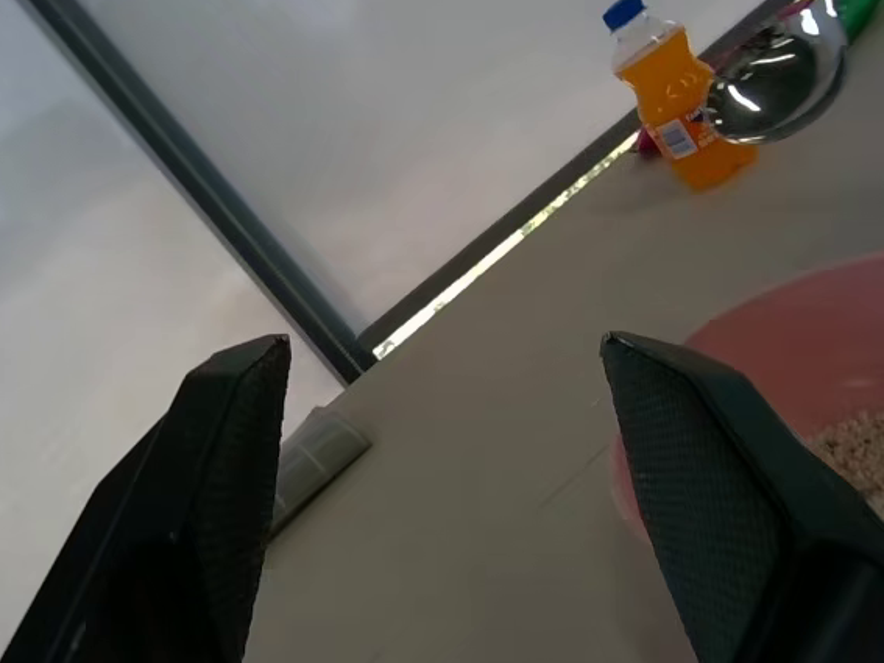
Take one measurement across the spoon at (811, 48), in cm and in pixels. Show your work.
Physical size ≈ 3.2 cm
Edges: (780, 20), (844, 77)
Size in pixels = √((844 − 780)² + (77 − 20)²) = 86 px
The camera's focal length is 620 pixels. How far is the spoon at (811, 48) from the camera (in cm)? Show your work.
Distance = focal length × physical size ÷ size in pixels = 620 × 3.2 ÷ 86 = 23.1 cm
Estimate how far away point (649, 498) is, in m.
0.089
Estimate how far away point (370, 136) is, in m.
0.827
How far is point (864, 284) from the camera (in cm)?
21.5
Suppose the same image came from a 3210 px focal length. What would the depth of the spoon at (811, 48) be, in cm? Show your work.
Distance = focal length × physical size ÷ size in pixels = 3210 × 3.2 ÷ 86 = 119.4 cm
